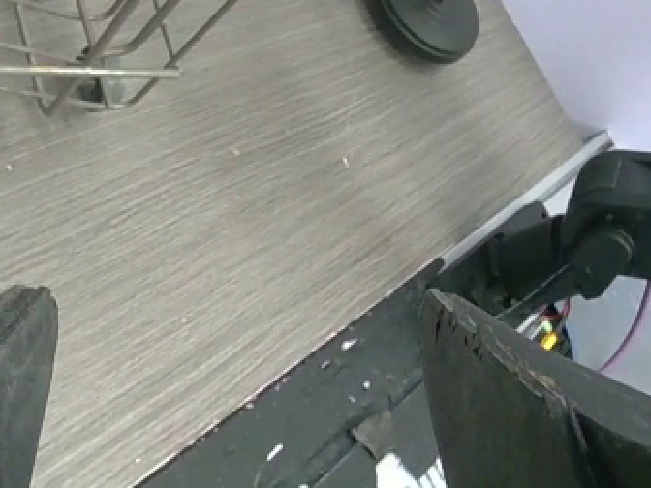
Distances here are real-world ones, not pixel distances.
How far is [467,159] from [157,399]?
374 mm

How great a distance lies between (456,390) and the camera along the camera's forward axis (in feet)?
0.425

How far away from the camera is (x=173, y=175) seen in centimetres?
44.9

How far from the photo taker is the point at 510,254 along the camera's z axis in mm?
597

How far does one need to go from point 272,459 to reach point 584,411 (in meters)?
0.359

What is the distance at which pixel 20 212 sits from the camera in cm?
37.6

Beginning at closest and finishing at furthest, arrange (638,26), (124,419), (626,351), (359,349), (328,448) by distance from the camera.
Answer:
(124,419)
(328,448)
(359,349)
(626,351)
(638,26)

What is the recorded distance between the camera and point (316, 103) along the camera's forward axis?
558 mm

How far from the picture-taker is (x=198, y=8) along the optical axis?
0.508 m

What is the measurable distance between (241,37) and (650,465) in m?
0.492

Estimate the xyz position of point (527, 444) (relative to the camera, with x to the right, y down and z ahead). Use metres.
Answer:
(0.025, 0.025, 0.099)

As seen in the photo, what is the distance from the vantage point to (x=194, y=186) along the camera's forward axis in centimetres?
45.6

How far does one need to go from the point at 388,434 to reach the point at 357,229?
141 millimetres

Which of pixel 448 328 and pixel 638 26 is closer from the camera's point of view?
pixel 448 328

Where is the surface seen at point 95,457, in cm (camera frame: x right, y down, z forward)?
(-11.1, 10.4, 36.2)

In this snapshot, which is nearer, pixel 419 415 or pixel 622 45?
pixel 419 415

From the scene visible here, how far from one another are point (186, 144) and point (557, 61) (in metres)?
0.537

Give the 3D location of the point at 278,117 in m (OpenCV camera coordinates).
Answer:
(-0.033, -0.088, 0.525)

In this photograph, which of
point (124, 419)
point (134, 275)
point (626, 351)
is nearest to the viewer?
point (124, 419)

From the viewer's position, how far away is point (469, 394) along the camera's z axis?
0.122 metres

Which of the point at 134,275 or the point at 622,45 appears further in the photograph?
the point at 622,45

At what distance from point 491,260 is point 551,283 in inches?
2.09

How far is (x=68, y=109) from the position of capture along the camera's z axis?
415 millimetres
